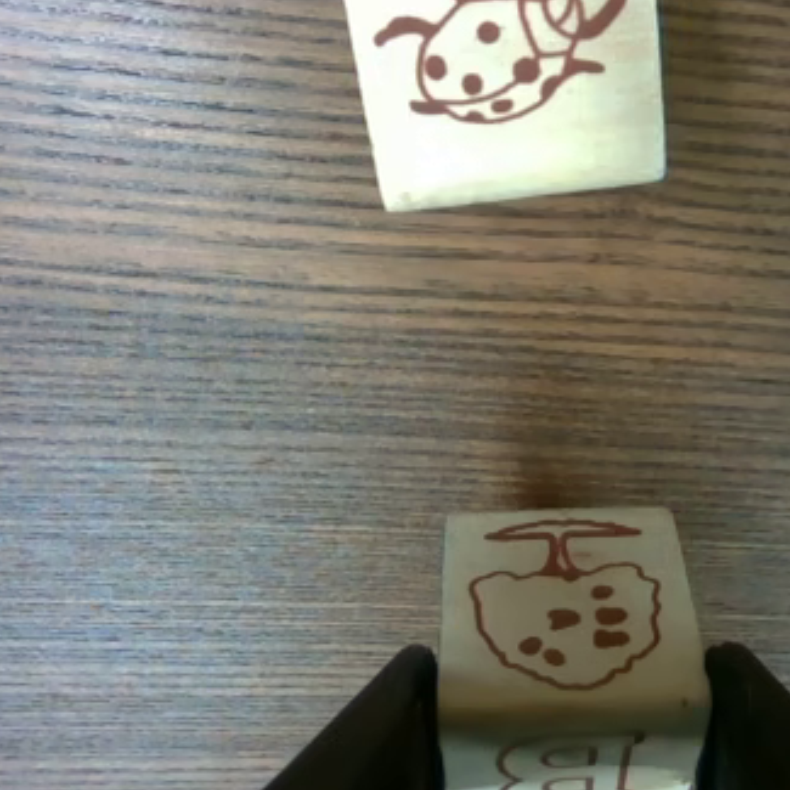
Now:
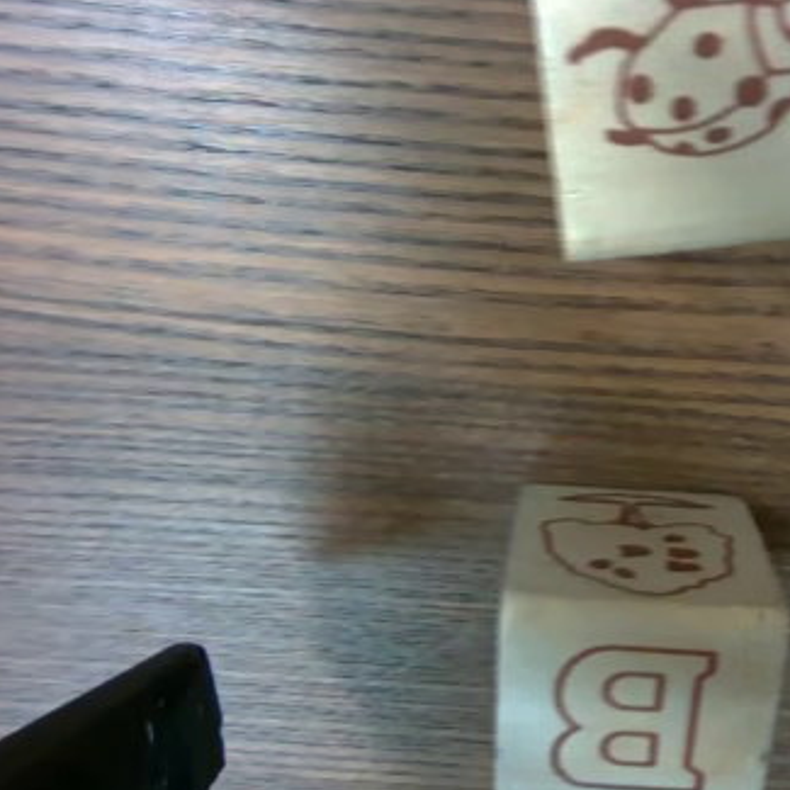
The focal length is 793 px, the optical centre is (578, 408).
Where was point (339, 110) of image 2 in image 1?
[196, 80]
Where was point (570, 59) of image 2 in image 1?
[376, 42]
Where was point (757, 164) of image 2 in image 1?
[535, 130]
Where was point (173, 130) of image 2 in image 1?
[41, 95]
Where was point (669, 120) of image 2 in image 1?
[461, 93]
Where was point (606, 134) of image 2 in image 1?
[411, 105]
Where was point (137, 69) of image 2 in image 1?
[0, 37]
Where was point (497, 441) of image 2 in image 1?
[356, 377]
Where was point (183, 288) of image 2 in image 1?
[57, 242]
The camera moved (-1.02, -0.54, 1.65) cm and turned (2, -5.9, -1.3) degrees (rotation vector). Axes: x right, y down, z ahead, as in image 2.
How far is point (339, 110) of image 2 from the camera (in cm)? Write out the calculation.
In image 1: (196, 80)
Lens distortion: small
Corrected for the turn = (196, 80) rotated by (-2, 5.9, 1.3) degrees = (303, 118)
Disparity in x = 303 - 339 = -36 px
Pixels from centre = 303 - 578 = -275 px
Depth = (focal length * move right - pixels from centre * move ahead) / disparity = (793 * (-1.02) - (-275) * 1.65) / (-36) = (-808.86 - (-453.75)) / (-36) = -355.11 / (-36) = 9.9 cm
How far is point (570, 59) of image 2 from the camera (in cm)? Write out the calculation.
In image 1: (376, 42)
Lens distortion: small
Corrected for the turn = (376, 42) rotated by (-2, 5.9, 1.3) degrees = (471, 78)
Disparity in x = 471 - 570 = -99 px
Pixels from centre = 471 - 578 = -107 px
Depth = (focal length * move right - pixels from centre * move ahead) / disparity = (793 * (-1.02) - (-107) * 1.65) / (-99) = (-808.86 - (-176.55)) / (-99) = -632.31 / (-99) = 6.4 cm
